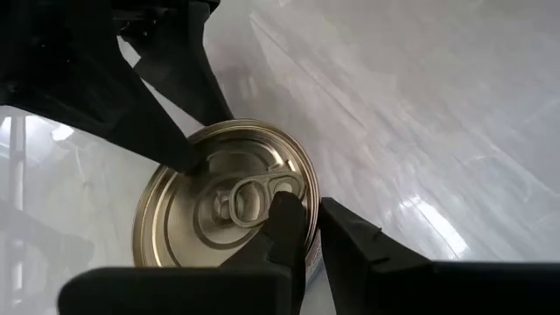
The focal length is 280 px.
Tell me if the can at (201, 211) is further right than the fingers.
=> no
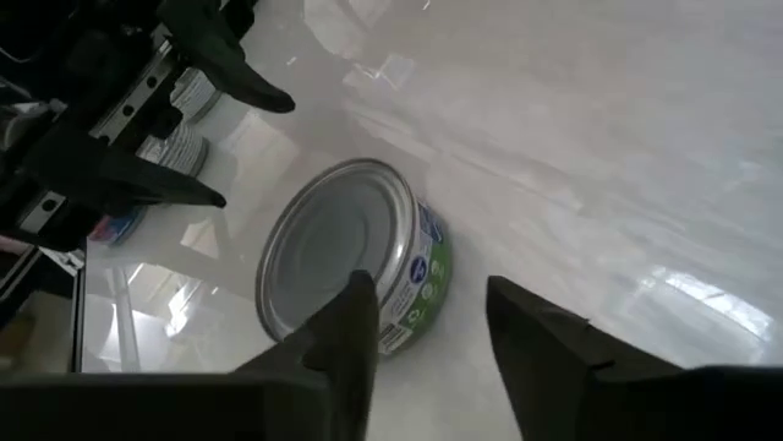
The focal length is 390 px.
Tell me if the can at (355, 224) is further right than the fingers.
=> no
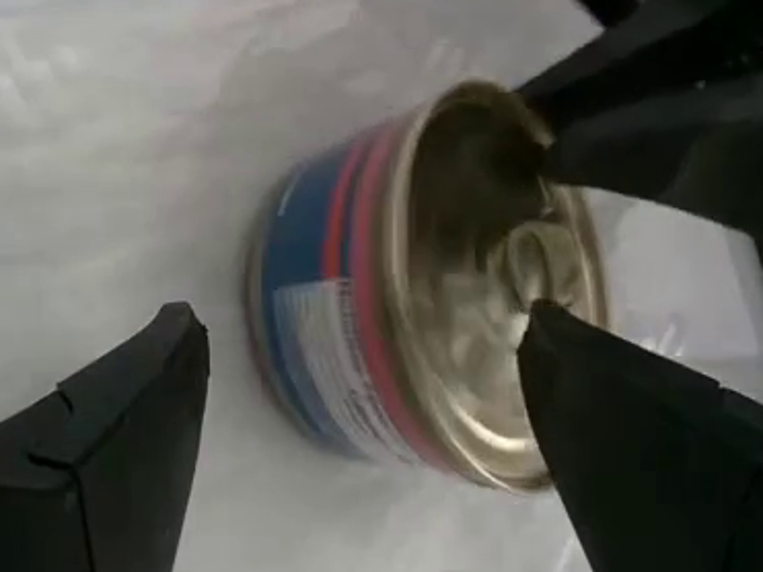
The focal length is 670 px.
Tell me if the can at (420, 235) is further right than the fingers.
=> yes
